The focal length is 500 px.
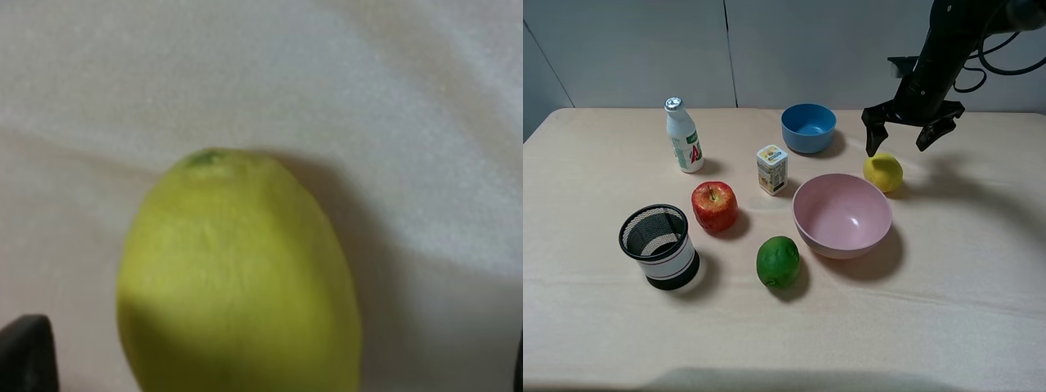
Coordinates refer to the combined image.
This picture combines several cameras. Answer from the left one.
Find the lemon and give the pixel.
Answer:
(241,293)

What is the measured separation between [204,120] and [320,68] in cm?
3.8

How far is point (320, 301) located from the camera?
0.408 feet

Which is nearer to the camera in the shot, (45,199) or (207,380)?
(207,380)

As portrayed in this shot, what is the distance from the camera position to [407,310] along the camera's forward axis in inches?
6.42

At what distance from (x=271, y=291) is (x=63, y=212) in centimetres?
8.4

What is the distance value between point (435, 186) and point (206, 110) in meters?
0.074

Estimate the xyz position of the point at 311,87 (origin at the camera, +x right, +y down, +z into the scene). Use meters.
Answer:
(0.015, -0.032, 0.148)

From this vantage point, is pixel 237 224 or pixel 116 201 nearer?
pixel 237 224

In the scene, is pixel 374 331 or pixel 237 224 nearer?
pixel 237 224

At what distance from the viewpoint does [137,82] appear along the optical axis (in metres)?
0.153

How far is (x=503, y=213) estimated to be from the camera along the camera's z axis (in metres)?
0.152

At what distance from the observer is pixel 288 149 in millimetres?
153

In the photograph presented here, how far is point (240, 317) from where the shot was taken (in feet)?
0.385

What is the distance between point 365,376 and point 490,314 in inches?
1.78

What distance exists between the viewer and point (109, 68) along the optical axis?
152 millimetres

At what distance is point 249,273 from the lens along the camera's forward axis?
0.118 m

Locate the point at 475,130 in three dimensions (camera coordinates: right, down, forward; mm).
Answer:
(63, -19, 147)
